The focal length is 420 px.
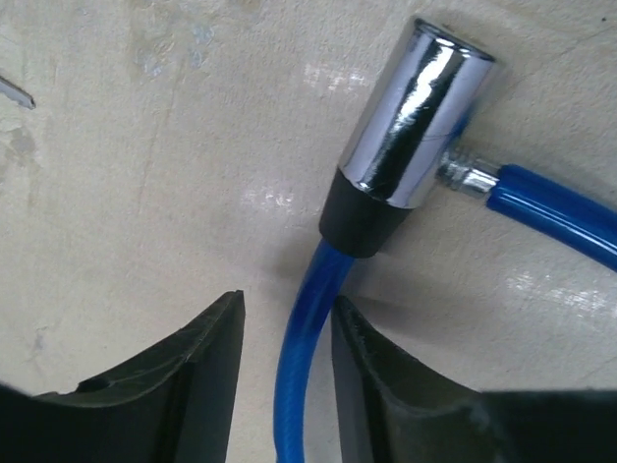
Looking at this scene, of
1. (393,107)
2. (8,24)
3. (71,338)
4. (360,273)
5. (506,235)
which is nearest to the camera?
(393,107)

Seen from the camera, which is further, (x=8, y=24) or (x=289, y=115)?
(x=8, y=24)

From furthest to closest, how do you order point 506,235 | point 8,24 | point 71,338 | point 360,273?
point 71,338
point 8,24
point 360,273
point 506,235

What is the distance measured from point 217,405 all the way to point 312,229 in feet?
0.211

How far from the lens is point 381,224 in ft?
0.363

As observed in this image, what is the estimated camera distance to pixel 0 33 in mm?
170

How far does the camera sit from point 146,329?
20.3 cm

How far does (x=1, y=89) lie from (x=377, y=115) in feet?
0.562

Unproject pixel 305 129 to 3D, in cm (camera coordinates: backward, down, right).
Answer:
(-13.2, -3.2, -0.1)

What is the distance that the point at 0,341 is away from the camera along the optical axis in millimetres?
273

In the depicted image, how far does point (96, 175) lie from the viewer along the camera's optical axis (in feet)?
0.581

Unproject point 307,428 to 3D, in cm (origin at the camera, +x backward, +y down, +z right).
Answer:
(-18.1, 8.5, -0.1)

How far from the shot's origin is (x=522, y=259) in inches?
4.68

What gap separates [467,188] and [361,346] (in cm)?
4.9

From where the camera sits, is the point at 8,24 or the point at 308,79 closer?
the point at 308,79

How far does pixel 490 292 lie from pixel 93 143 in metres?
0.158

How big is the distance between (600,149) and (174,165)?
13.4 cm

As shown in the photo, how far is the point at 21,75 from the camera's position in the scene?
0.572 ft

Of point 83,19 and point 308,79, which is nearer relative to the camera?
point 308,79

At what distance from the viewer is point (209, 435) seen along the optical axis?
9.5 centimetres

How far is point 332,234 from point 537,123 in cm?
5.9

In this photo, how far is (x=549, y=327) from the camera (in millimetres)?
123

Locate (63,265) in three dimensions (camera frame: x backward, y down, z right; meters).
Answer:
(-0.212, 0.017, -0.124)
